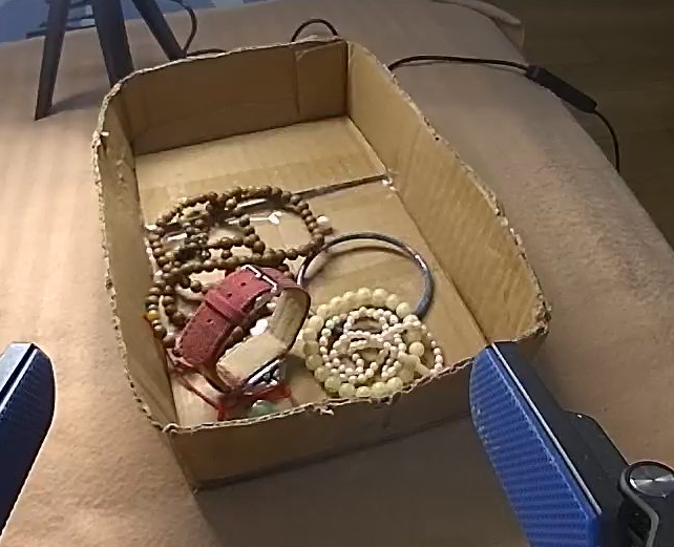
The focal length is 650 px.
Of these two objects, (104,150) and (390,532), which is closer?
(390,532)

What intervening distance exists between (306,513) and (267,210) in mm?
187

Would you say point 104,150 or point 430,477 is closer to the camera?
point 430,477

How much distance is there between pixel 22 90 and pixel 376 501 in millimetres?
439

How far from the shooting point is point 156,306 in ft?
0.98

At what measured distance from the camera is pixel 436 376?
0.24 m

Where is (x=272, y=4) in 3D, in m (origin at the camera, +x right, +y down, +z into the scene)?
(-0.059, -0.258, 0.582)

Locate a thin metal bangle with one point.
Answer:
(405,263)

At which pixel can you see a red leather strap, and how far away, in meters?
[224,313], 0.260 meters

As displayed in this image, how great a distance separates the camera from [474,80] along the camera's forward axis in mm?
496

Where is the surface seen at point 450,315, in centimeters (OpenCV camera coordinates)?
(5.8, 2.2, 32.7)

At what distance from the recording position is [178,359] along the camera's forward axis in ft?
0.86

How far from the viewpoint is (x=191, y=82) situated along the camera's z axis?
0.40 meters

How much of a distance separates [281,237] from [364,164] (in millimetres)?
79

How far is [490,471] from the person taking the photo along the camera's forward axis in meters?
0.28

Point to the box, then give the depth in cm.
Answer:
(485, 214), 30.9 cm

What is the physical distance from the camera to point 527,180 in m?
0.41

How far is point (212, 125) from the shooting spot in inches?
16.69

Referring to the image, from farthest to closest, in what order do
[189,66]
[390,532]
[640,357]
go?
[189,66] > [640,357] > [390,532]

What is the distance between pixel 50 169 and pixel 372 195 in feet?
0.74
